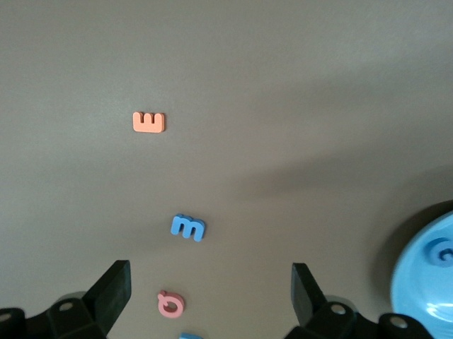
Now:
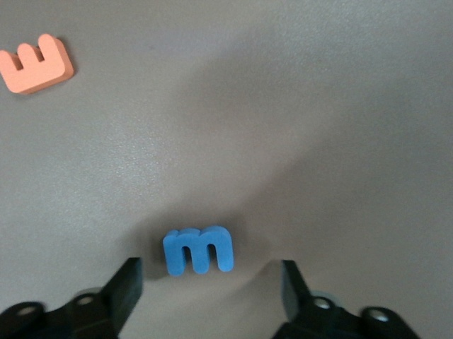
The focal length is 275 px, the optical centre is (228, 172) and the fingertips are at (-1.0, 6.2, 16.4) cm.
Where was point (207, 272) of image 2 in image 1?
[188, 238]
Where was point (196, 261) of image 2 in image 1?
[185, 232]
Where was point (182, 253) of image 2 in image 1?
[180, 226]
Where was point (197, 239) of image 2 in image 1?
[189, 223]
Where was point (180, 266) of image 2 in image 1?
[177, 231]
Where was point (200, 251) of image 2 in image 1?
[188, 228]
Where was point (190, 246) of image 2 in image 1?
[184, 224]
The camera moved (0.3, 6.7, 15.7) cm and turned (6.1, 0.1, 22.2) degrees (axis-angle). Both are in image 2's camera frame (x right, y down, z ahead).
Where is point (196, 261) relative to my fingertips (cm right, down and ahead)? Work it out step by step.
In image 1: (185, 232)
Lens distortion: small, but the parallax is too slight for a reliable depth
Depth ~ 14.9 cm
Right of the camera = (x - centre x) * depth / focal length = (196 - 228) * 14.9 / 275 = -1.7 cm
Down from the camera = (y - centre y) * depth / focal length = (261 - 172) * 14.9 / 275 = 4.8 cm
From the fingertips = (right, down, depth) - fingertips = (-1.7, 4.8, 14.9) - (-1.0, 6.2, 16.4) = (-0.7, -1.4, -1.5) cm
Would closing now pinch that exact spot? maybe
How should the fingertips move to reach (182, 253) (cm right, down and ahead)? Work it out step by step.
In image 1: (180, 226)
Lens distortion: small
Without the rotation = (180, 226) rotated by (-6.1, -0.1, -22.2) degrees = (208, 271)
Parallax in x = 208 - 182 = 26 px
Pixels from centre = 208 - 228 = -20 px
Depth = (focal length * move right - pixels from centre * move ahead) / parallax = (275 * 0.3 - (-20) * 15.7) / 26 = (82.5 - (-314)) / 26 = 396.5 / 26 = 15.2 cm
Right of the camera = (x - centre x) * depth / focal length = (182 - 228) * 15.2 / 275 = -2.5 cm
Down from the camera = (y - centre y) * depth / focal length = (253 - 172) * 15.2 / 275 = 4.5 cm
From the fingertips = (right, down, depth) - fingertips = (-2.5, 4.5, 15.2) - (-1.0, 6.2, 16.4) = (-1.5, -1.7, -1.2) cm
Would closing now pinch that exact spot? no
